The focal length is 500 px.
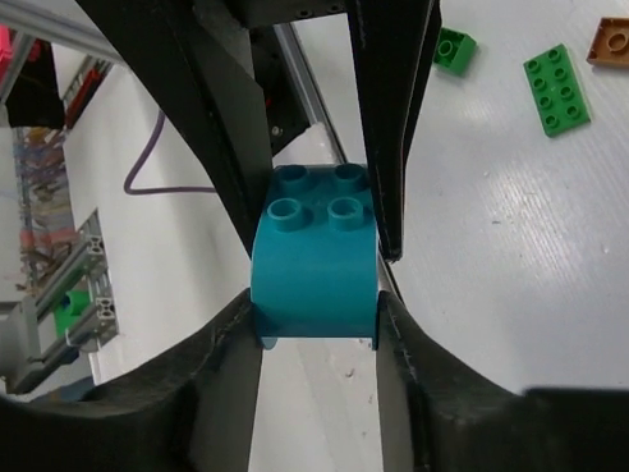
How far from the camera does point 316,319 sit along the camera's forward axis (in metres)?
0.128

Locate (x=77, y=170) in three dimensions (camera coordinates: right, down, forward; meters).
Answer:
(-0.461, -0.127, 0.995)

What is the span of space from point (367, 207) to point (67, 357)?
95.5cm

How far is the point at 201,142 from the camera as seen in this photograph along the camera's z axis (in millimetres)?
123

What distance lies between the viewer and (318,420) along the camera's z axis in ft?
1.735

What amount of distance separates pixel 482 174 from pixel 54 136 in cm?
221.7

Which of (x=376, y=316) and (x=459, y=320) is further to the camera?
(x=459, y=320)

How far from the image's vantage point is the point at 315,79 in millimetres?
565

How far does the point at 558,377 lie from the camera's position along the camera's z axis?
1.188 feet

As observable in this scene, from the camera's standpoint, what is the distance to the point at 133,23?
103mm

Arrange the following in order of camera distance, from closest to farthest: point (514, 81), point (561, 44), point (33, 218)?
point (561, 44)
point (514, 81)
point (33, 218)

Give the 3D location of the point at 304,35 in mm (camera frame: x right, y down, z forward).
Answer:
(-11, -232, 582)

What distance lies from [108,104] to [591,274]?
0.853 m

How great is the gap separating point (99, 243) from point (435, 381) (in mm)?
903

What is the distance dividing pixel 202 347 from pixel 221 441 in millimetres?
18

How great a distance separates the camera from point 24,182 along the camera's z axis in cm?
228.8

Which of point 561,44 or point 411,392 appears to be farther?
point 561,44

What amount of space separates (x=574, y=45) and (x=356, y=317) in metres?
0.350

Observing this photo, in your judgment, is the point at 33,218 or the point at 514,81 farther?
the point at 33,218

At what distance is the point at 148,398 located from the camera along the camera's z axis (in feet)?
0.235

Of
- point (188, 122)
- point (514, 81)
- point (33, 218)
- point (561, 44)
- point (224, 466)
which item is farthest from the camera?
point (33, 218)

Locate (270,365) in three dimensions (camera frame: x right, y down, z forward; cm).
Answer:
(-5.1, 15.1, 58.9)

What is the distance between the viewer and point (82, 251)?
0.888 metres
